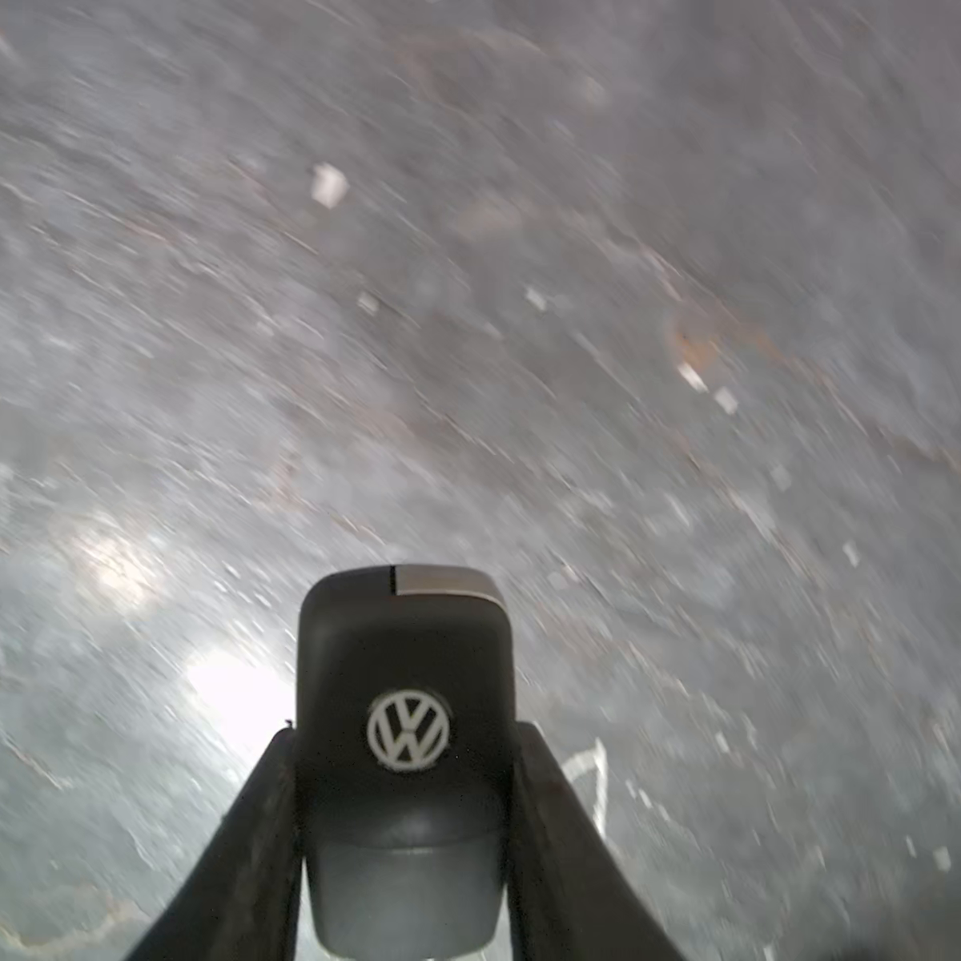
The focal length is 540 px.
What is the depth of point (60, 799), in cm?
18.2
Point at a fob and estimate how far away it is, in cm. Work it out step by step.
Location: (404, 662)
Endpoints: (295, 762), (512, 762)
Apparent size = 512 − 295 = 217 px
Physical size ≈ 3.3 cm
Distance = focal length × physical size ÷ apparent size = 540 × 3.3 ÷ 217 = 8.2 cm
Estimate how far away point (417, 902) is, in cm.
8.2
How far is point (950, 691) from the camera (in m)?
0.20
